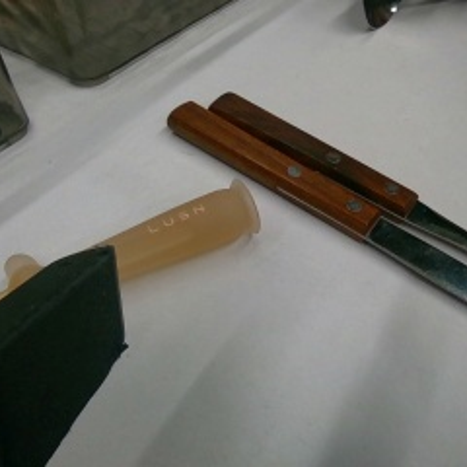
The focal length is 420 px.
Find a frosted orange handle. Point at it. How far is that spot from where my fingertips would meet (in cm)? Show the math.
Where the fingertips would meet: at (324, 261), depth ≈ 11.4 cm
Frosted orange handle: at (203, 224), depth ≈ 14.2 cm
Forward = object depth − fingertip depth = 14.2 − 11.4 = 2.8 cm
Right of the fingertips ≈ -3.8 cm
Down from the fingertips ≈ -1.0 cm
Distance = √(forward² + right² + down²) = √(2.8² + (-3.8)² + (-1.0)²) = 4.8 cm
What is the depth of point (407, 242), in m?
0.156
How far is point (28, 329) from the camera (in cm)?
6.2
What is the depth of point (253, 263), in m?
0.151
